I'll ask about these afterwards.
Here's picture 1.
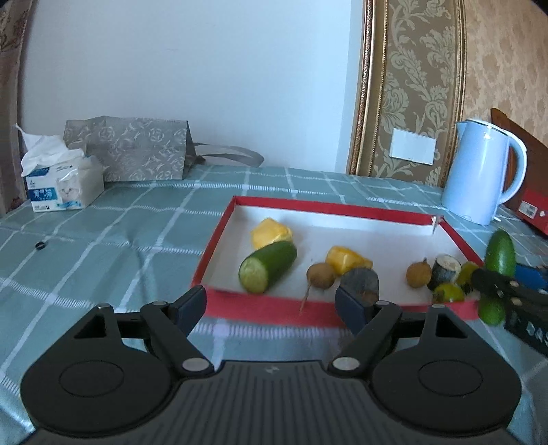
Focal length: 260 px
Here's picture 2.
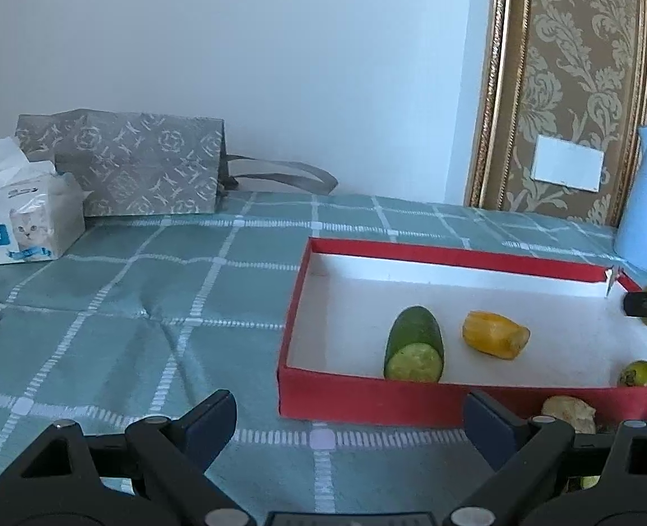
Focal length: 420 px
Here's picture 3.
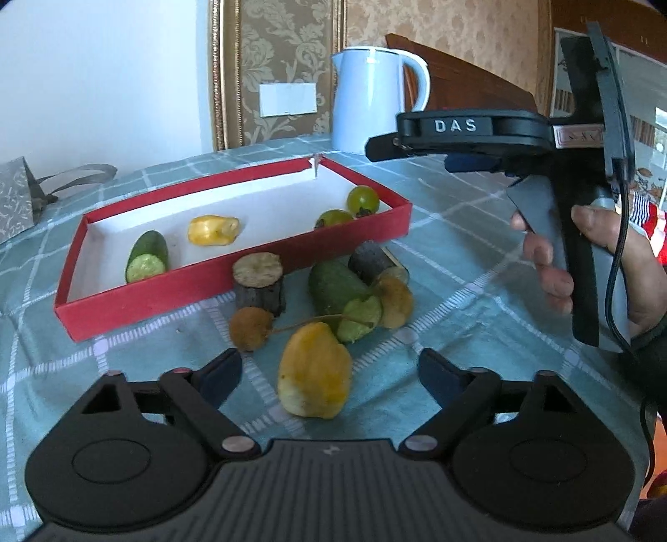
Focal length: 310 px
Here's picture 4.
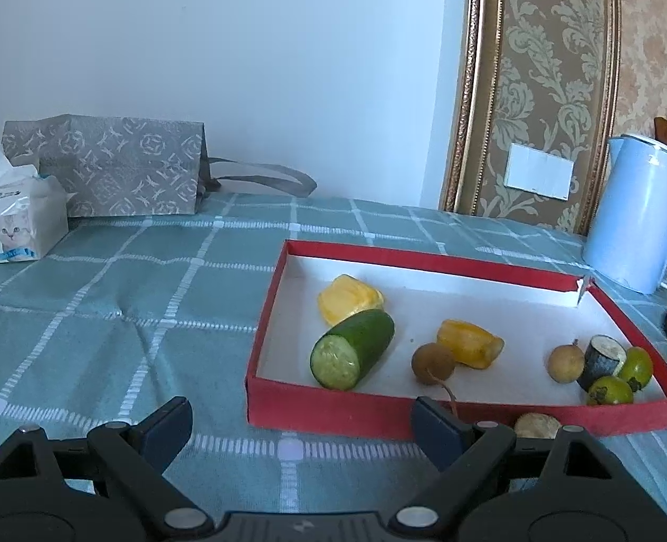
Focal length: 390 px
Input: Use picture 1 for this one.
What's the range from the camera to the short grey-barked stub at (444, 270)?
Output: 22.2 cm.
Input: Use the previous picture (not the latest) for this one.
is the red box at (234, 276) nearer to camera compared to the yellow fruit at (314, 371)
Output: no
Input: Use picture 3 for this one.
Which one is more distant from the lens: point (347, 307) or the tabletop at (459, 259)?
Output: Probably the tabletop at (459, 259).
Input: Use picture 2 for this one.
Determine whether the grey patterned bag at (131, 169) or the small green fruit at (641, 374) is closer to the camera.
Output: The nearer one is the small green fruit.
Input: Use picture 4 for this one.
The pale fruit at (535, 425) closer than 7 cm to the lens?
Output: no
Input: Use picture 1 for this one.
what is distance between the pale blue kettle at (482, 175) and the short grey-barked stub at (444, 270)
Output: roughly 38.8 cm
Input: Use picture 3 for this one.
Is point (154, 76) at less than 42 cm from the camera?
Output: no
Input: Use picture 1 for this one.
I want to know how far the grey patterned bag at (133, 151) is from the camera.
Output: It's about 43.6 cm away.
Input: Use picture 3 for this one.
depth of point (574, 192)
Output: Close to 13.1 cm.
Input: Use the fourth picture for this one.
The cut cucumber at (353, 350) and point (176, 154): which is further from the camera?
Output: Point (176, 154), it's more distant.
